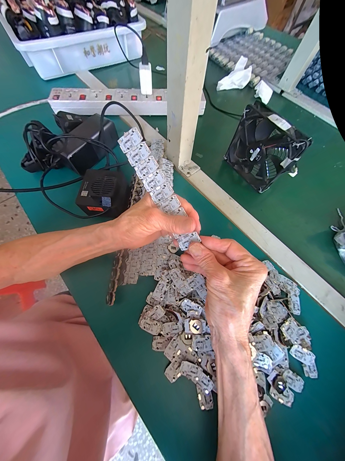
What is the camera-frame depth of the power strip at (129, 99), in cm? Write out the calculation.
Opposite edges: (47, 101), (206, 101)
True size across the line of sight ≈ 40.6 cm
Size in pixels = 206 - 47 = 159 px
Focal length ≈ 150 px
Depth = focal length × true size / size in pixels = 150 × 40.6 / 159 = 38.3 cm
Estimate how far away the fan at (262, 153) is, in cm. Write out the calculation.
Opposite edges: (236, 130), (297, 173)
True size across the line of sight ≈ 14.5 cm
Size in pixels = √((297 - 236)² + (173 - 130)²) = 75 px
Depth = focal length × true size / size in pixels = 150 × 14.5 / 75 = 29.0 cm
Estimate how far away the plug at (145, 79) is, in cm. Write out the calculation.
Opposite edges: (145, 64), (146, 95)
True size across the line of sight ≈ 7.5 cm
Size in pixels = √((146 - 145)² + (95 - 64)²) = 31 px
Depth = focal length × true size / size in pixels = 150 × 7.5 / 31 = 36.3 cm
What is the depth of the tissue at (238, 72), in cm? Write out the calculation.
Opposite edges: (247, 58), (217, 91)
True size across the line of sight ≈ 13.3 cm
Size in pixels = √((247 - 217)² + (91 - 58)²) = 45 px
Depth = focal length × true size / size in pixels = 150 × 13.3 / 45 = 44.3 cm
